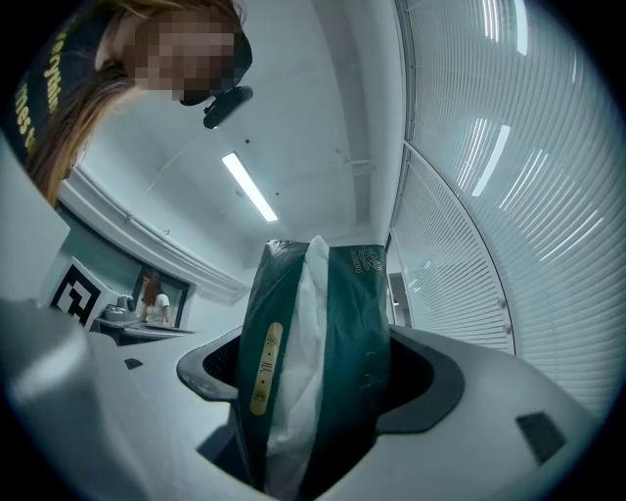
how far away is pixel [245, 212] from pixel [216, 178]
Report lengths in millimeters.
approx. 939mm

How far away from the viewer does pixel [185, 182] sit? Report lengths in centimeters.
approx. 202.3cm

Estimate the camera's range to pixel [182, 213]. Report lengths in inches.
approx. 79.9in

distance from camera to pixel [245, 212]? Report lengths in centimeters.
approx. 296.3cm

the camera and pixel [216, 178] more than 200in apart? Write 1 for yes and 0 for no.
0

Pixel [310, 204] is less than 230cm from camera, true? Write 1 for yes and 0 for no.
0

